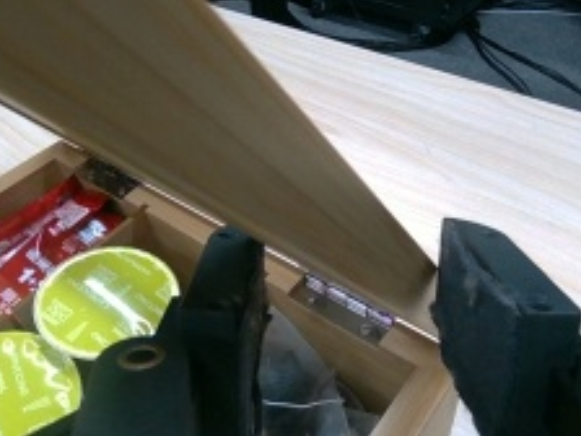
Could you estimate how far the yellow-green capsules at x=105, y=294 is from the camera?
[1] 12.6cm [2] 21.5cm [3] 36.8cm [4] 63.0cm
[2] 21.5cm
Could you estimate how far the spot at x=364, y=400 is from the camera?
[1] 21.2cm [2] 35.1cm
[1] 21.2cm
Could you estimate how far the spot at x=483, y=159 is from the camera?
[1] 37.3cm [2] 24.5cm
[1] 37.3cm
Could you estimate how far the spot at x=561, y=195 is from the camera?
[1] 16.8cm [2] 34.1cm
[2] 34.1cm
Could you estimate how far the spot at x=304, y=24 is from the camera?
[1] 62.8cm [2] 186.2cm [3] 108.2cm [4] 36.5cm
[2] 186.2cm
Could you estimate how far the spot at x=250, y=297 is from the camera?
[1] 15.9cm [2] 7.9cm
[2] 7.9cm
